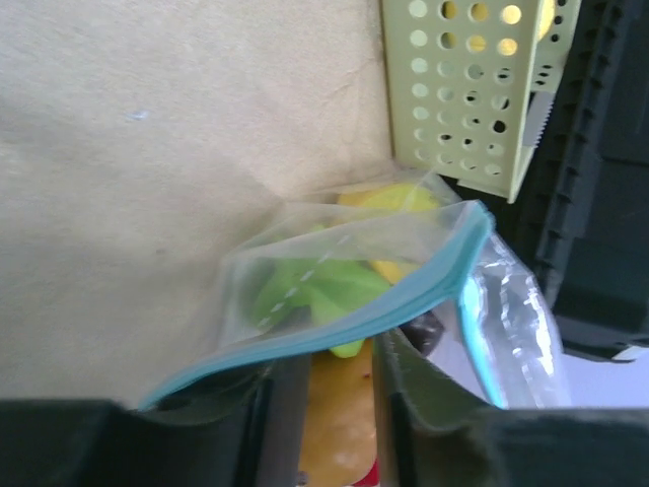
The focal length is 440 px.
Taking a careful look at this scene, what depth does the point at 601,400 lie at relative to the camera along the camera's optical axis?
0.58 meters

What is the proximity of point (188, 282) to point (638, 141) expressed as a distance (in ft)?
1.16

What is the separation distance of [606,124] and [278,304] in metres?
0.32

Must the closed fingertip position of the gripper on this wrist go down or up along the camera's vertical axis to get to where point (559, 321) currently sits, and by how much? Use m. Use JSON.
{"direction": "down", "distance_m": 0.036}

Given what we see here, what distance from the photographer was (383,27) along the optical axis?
0.24 metres

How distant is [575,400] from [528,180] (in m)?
0.43

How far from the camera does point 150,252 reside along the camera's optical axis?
14.6 centimetres

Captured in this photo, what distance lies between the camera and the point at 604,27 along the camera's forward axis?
0.36 metres

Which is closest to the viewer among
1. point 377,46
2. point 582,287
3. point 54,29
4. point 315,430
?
point 54,29

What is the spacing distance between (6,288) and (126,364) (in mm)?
49

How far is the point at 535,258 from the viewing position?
304 millimetres

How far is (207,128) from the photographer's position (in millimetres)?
153

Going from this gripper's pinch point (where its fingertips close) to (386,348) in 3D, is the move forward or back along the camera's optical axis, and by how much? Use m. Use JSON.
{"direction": "back", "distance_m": 0.042}

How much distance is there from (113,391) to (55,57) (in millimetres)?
100

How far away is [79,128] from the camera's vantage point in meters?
0.12

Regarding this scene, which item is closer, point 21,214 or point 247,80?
point 21,214

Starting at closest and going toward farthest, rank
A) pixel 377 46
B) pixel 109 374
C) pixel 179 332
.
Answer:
pixel 109 374 → pixel 179 332 → pixel 377 46

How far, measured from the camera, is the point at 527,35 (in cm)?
18.7

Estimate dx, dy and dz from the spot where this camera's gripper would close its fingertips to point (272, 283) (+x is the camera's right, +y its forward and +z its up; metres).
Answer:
(-0.025, 0.021, 0.010)

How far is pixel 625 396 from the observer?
573 millimetres

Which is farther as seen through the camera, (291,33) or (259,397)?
(291,33)

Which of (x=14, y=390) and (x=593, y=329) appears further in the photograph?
(x=593, y=329)

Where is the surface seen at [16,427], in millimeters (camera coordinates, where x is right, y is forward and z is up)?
(-22, 34, -13)

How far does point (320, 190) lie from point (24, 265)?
5.49 inches

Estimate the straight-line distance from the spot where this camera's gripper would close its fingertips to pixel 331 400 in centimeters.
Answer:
8.6

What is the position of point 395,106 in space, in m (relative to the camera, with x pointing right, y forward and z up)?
(0.044, 0.265, 0.084)

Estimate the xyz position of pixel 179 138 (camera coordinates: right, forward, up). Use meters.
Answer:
(-0.046, 0.144, 0.033)
